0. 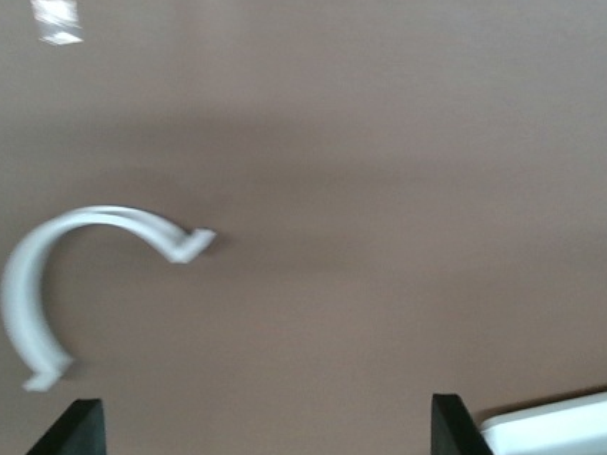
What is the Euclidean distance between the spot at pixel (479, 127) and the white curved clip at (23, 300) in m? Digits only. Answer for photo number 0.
0.387

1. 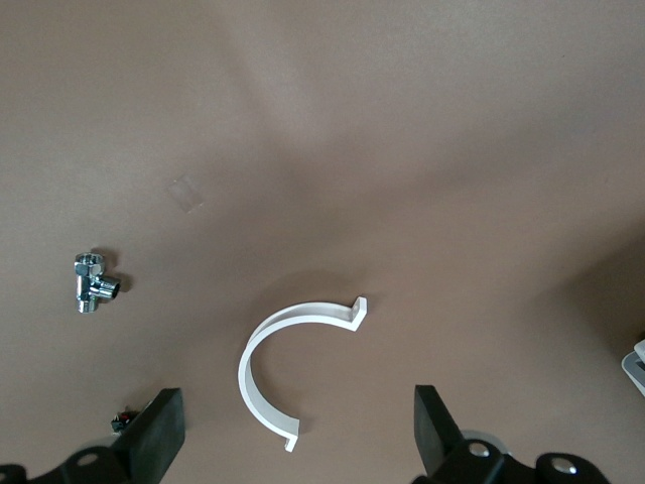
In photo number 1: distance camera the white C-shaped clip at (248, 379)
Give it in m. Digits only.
0.416

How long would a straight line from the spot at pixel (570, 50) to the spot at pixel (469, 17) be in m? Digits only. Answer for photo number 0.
0.076

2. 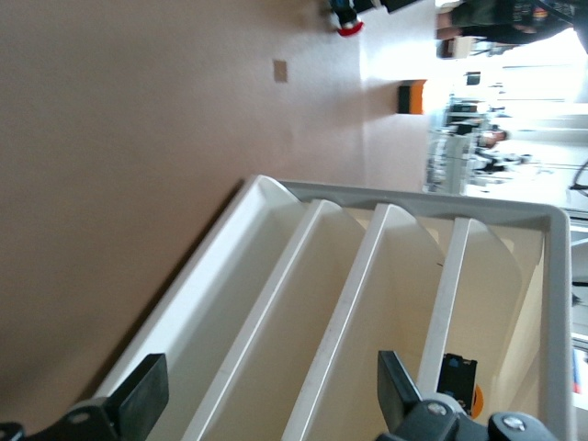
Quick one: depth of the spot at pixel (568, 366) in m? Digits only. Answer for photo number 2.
0.216

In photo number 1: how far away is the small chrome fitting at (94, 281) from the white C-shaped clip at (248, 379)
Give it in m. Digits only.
0.183

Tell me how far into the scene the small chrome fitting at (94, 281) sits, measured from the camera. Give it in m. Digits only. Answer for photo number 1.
0.377

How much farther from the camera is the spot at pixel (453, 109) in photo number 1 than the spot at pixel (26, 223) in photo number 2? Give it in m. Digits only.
0.117

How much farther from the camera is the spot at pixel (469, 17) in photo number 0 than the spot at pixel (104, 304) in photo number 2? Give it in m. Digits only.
0.121

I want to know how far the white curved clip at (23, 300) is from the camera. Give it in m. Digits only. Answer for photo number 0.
0.456

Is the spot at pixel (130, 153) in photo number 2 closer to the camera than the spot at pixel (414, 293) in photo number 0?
yes

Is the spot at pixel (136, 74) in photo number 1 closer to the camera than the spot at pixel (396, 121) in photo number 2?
yes

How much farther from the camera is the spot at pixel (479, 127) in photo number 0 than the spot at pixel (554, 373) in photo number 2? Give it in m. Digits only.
0.188

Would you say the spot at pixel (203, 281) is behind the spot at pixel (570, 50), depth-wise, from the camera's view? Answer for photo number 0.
yes

